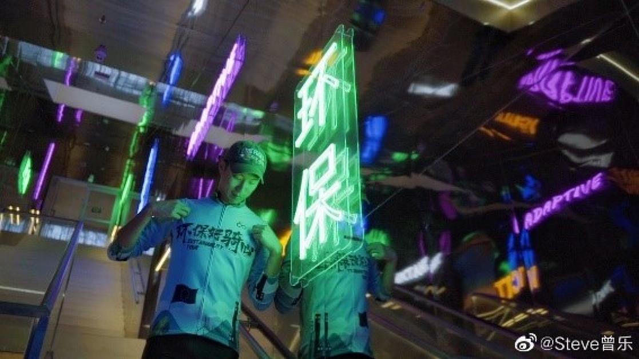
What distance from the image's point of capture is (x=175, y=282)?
2.10 metres

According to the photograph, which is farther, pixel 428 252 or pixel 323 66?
pixel 428 252

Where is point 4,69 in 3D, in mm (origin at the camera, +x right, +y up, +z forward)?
(-4795, 1678, 7227)

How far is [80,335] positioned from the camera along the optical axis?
369cm

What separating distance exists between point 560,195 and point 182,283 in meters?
5.63

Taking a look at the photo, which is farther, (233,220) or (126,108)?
(126,108)

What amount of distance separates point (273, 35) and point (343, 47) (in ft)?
6.61

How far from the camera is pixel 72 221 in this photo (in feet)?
18.1

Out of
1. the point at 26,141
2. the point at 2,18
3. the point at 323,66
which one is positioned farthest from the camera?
the point at 26,141

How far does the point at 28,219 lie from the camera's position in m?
9.56

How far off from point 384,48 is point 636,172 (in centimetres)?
320

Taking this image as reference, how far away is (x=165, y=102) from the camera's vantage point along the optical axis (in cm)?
755

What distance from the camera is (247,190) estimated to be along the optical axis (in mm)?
2410

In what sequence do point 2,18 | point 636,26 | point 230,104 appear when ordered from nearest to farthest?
point 636,26 < point 2,18 < point 230,104

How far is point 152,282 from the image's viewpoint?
5.09 metres

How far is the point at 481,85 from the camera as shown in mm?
5531

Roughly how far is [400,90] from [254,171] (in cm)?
391

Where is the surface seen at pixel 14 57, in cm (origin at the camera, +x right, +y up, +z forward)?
(-433, 173, 672)

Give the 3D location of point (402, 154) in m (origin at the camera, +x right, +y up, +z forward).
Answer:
(1.20, 0.37, 6.85)

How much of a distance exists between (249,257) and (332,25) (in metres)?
3.46

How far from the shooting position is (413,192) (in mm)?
7422

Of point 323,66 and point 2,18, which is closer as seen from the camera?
point 323,66

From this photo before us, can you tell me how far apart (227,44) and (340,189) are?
3.39 meters
